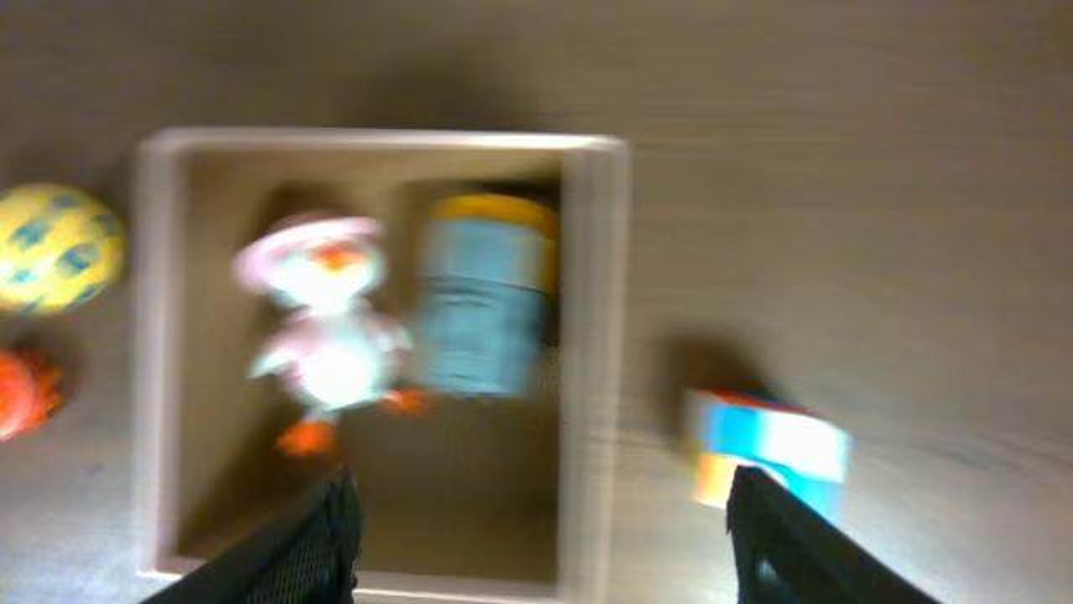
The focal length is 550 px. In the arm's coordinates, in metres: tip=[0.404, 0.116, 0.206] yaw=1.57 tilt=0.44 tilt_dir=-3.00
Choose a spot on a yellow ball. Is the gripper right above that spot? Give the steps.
Yellow ball: pixel (61, 232)
Spot straight below the gripper: (559, 365)
Gap right in the picture ≈ -0.261 m
Gap up in the picture ≈ 0.072 m
Picture right, in the arm's axes = (cos(yaw), sin(yaw)) = (cos(1.57), sin(1.57)) = (0.001, 1.000)
Picture up, in the arm's axes = (-sin(yaw), cos(yaw)) = (-1.000, 0.001)
Move = gap right × picture right + gap up × picture up = -0.261 × (0.001, 1.000) + 0.072 × (-1.000, 0.001) = (-0.072, -0.261) m
Target = tip + move = (0.404, 0.116) + (-0.072, -0.261) = (0.332, -0.145) m
Length of the move = √((-0.072)² + (-0.261)²) = 0.271 m
Lined up (within 0.02 m)? 0.271 ≥ 0.02, so no
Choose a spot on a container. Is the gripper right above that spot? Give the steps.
Container: pixel (482, 475)
Spot straight below the gripper: (559, 365)
Gap right in the picture ≈ -0.045 m
Gap up in the picture ≈ -0.064 m
Picture right, in the arm's axes = (cos(yaw), sin(yaw)) = (cos(1.57), sin(1.57)) = (0.001, 1.000)
Picture up, in the arm's axes = (-sin(yaw), cos(yaw)) = (-1.000, 0.001)
Move = gap right × picture right + gap up × picture up = -0.045 × (0.001, 1.000) + (-0.064) × (-1.000, 0.001) = (0.064, -0.045) m
Target = tip + move = (0.404, 0.116) + (0.064, -0.045) = (0.468, 0.071) m
Length of the move = √(0.064² + (-0.045)²) = 0.078 m
Lined up (within 0.02 m)? 0.078 ≥ 0.02, so no
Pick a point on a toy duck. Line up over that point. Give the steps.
Toy duck: pixel (314, 265)
Spot straight below the gripper: (559, 365)
Gap right in the picture ≈ -0.120 m
Gap up in the picture ≈ 0.053 m
Picture right, in the arm's axes = (cos(yaw), sin(yaw)) = (cos(1.57), sin(1.57)) = (0.001, 1.000)
Picture up, in the arm's axes = (-sin(yaw), cos(yaw)) = (-1.000, 0.001)
Move = gap right × picture right + gap up × picture up = -0.120 × (0.001, 1.000) + 0.053 × (-1.000, 0.001) = (-0.053, -0.120) m
Target = tip + move = (0.404, 0.116) + (-0.053, -0.120) = (0.351, -0.004) m
Length of the move = √((-0.053)² + (-0.120)²) = 0.131 m
Lined up before the move (within 0.02 m)? 0.131 ≥ 0.02, so no
